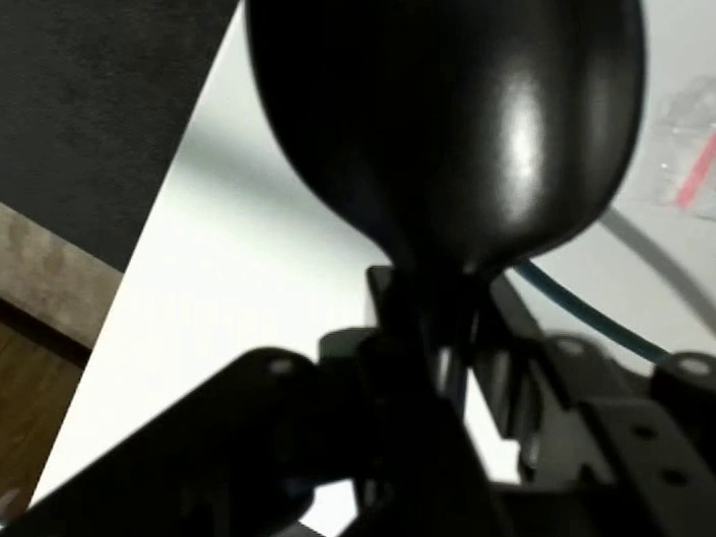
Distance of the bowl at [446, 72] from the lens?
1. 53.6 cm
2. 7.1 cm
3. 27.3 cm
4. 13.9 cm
4. 13.9 cm

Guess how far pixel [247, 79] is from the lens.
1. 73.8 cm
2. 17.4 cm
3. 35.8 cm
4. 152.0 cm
3. 35.8 cm

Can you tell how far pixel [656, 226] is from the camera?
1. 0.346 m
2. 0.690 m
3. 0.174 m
1. 0.346 m

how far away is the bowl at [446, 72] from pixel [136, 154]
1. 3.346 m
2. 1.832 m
2. 1.832 m

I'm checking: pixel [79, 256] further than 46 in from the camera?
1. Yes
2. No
1. Yes

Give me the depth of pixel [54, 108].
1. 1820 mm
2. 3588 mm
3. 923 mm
1. 1820 mm

